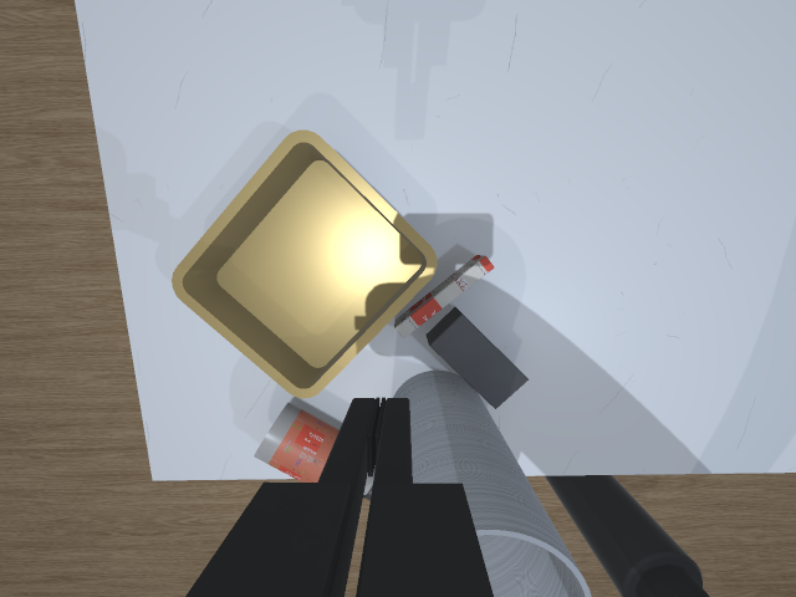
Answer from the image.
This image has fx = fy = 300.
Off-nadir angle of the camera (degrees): 9
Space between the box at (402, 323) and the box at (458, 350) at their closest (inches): 0.6
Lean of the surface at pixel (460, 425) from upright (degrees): 1
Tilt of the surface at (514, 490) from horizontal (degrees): 89
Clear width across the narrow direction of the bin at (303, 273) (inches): 5.5
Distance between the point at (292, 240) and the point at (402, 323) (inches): 5.2
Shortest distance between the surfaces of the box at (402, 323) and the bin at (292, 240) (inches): 0.4
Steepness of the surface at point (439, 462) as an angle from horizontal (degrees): 89
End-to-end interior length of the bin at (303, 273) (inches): 6.2
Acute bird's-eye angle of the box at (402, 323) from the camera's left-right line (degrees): 39
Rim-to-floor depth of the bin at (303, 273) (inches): 1.9
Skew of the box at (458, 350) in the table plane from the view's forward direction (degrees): 46
